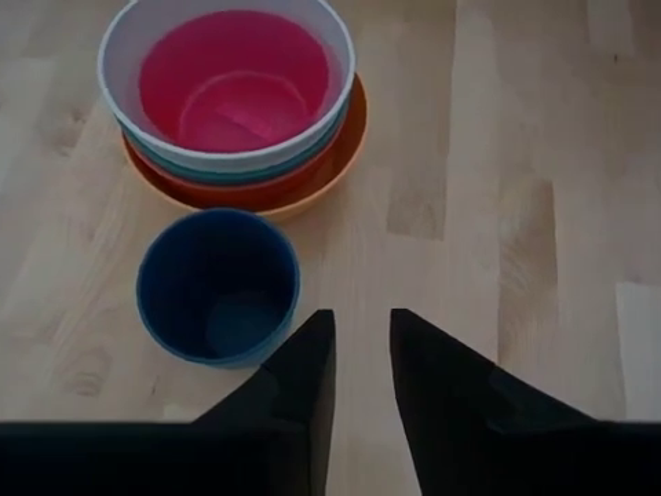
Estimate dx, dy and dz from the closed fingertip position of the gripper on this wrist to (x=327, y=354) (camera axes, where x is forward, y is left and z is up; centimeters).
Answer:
(-2.9, 0.8, 0.1)

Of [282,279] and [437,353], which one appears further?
[282,279]

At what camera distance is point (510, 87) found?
0.398 metres

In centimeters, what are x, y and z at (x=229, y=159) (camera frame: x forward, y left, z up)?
(22.9, 5.2, 4.6)

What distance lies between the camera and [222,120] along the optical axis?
315 mm

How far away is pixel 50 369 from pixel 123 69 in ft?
0.644

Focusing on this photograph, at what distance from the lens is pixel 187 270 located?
251 millimetres

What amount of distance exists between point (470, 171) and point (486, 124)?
51mm

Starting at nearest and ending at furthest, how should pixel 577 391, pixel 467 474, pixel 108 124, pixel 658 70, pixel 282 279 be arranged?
pixel 467 474
pixel 282 279
pixel 577 391
pixel 108 124
pixel 658 70

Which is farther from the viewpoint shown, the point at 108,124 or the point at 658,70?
the point at 658,70

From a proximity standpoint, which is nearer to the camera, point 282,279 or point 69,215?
point 282,279

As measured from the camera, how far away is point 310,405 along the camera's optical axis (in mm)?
61

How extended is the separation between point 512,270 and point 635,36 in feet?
0.947

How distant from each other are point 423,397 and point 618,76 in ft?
1.472

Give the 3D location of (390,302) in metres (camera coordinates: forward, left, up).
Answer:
(0.314, -0.042, -0.038)

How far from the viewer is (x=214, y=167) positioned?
0.775 feet

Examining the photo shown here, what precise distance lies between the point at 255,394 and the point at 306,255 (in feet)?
0.857

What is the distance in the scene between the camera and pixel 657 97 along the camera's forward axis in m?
0.401

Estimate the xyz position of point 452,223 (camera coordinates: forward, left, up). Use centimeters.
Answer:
(34.1, -9.2, 1.8)

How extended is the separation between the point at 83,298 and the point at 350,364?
19.0 centimetres

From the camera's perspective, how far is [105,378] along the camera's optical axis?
0.283m

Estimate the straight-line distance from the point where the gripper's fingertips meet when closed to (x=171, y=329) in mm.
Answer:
153

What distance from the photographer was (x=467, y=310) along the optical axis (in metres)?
0.314

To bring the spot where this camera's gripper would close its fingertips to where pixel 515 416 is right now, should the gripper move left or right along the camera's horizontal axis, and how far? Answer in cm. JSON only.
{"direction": "right", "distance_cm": 1.7}

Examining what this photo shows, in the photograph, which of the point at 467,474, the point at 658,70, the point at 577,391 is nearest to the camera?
the point at 467,474

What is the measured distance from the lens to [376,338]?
0.303m

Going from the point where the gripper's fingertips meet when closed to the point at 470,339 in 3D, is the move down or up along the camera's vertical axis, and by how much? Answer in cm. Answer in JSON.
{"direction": "down", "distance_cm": 4.2}
